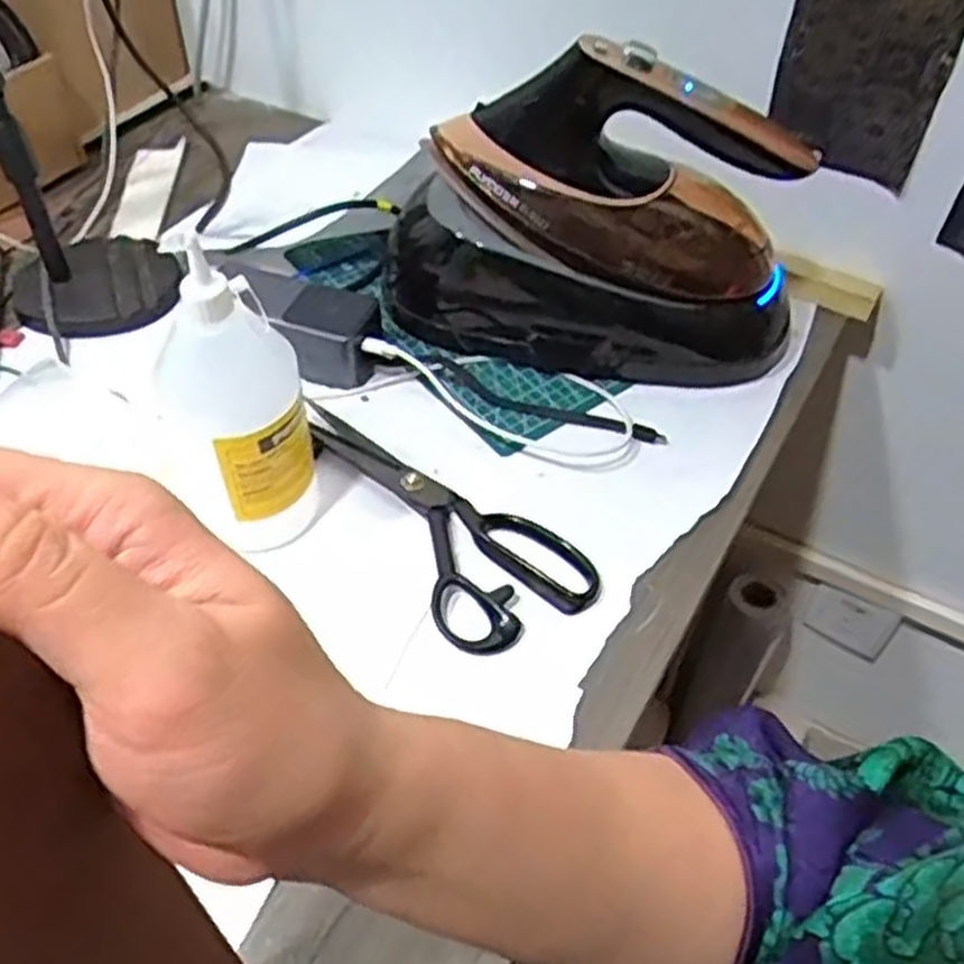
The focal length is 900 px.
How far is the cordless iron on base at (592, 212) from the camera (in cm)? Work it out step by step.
Endpoints: (386, 269), (783, 269)
Actual size ≈ 29.2 cm
Apparent size = 783 − 386 = 397 px
Depth = focal length × actual size / apparent size = 900 × 29.2 / 397 = 66.2 cm
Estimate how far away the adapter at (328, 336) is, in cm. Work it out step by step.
Endpoints: (329, 286), (329, 387)
Actual size ≈ 7.5 cm
Apparent size = 387 − 286 = 101 px
Depth = focal length × actual size / apparent size = 900 × 7.5 / 101 = 66.8 cm
